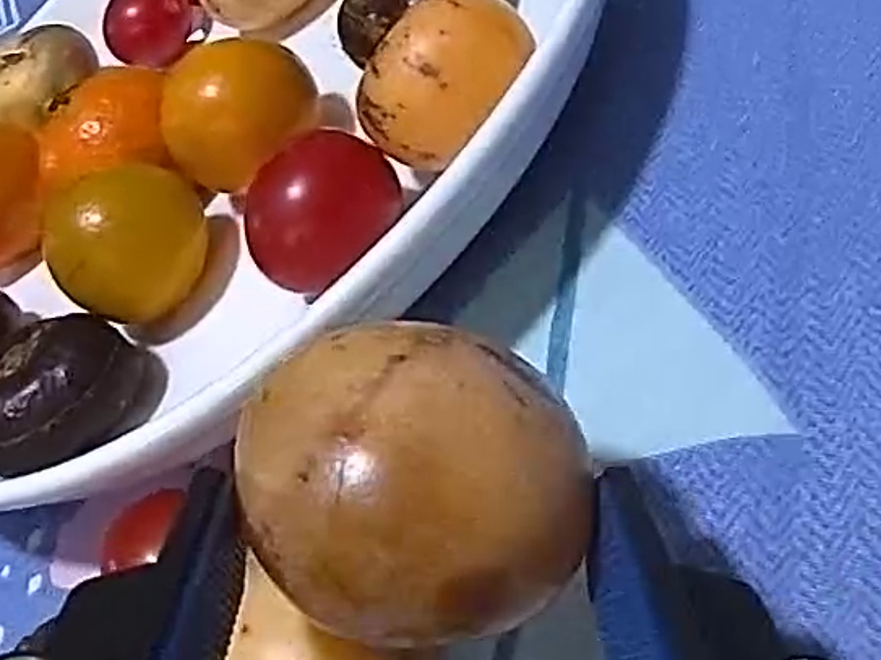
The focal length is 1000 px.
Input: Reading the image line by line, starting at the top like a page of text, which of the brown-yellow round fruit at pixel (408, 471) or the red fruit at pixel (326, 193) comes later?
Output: The brown-yellow round fruit
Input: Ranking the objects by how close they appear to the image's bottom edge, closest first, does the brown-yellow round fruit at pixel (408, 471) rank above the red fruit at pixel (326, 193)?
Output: Yes
